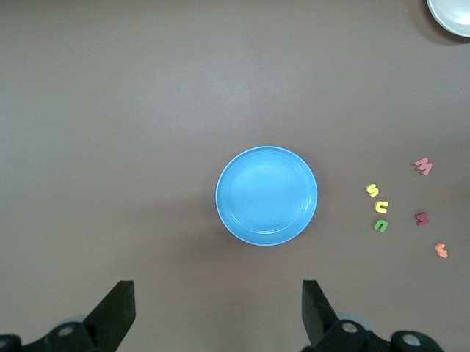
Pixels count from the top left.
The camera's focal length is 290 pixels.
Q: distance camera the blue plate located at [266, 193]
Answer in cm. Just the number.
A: 56.8
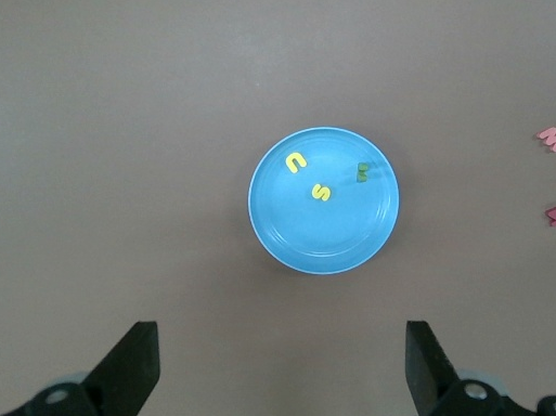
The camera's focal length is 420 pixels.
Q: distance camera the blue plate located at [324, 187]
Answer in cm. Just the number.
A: 56.4
